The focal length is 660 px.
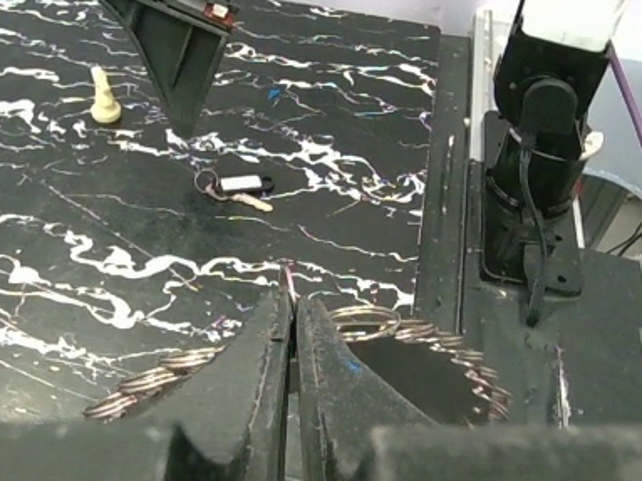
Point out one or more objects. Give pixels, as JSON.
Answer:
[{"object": "keyring", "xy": [247, 185]}]

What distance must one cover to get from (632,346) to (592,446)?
1.473ft

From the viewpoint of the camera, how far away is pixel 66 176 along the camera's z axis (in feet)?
1.61

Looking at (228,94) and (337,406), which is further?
(228,94)

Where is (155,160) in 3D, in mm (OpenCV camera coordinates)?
(-132, -64, 516)

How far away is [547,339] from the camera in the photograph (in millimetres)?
434

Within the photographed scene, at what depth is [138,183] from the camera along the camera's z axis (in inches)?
19.47

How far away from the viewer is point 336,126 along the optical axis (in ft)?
1.86

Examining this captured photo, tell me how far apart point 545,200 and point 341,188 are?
6.03 inches

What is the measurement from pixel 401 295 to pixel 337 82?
0.25 metres

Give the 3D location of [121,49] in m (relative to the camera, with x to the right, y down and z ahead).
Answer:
(-0.191, -0.183, 0.619)

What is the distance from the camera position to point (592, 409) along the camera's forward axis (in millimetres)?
399

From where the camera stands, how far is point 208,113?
0.56 metres

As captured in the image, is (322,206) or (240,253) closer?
(240,253)

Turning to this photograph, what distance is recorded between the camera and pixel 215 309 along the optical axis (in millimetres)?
423

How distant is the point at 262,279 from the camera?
444mm

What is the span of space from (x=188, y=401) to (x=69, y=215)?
1.367 ft

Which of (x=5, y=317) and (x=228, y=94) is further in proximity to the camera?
(x=228, y=94)
